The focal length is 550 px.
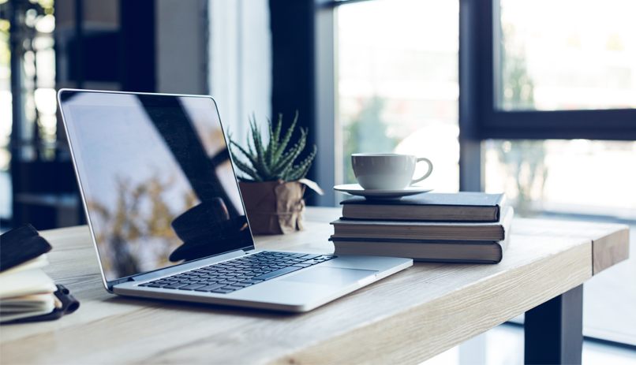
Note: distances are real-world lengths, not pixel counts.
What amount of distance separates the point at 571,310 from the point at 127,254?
786 millimetres

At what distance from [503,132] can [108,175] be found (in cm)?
169

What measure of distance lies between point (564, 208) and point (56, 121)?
3.01 metres

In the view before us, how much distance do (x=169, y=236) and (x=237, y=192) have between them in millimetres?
157

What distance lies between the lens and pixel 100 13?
124 inches

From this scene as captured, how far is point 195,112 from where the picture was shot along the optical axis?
2.60 ft

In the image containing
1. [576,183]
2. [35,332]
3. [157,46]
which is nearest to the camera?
[35,332]

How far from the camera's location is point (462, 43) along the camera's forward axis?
2.05 metres

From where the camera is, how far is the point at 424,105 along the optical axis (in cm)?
229

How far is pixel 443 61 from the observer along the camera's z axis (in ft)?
7.27

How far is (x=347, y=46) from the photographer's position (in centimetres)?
257

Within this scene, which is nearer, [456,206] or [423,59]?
[456,206]

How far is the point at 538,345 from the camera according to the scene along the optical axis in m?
0.99

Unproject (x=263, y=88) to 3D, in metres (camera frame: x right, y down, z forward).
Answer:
(-0.26, -0.44, 2.59)

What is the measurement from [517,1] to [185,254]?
5.75 ft

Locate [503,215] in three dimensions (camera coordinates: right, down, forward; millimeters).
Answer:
(271, 48, 803)

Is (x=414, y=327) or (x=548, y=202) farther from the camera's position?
(x=548, y=202)

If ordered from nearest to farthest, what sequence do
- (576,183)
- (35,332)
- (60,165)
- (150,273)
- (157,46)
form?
(35,332) → (150,273) → (576,183) → (157,46) → (60,165)

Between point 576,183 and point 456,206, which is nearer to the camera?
point 456,206

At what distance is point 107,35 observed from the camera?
3.16 m

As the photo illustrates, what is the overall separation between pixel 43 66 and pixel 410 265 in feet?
11.8

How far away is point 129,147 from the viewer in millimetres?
671

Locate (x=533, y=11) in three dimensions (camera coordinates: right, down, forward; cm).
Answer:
(78, -62, 198)
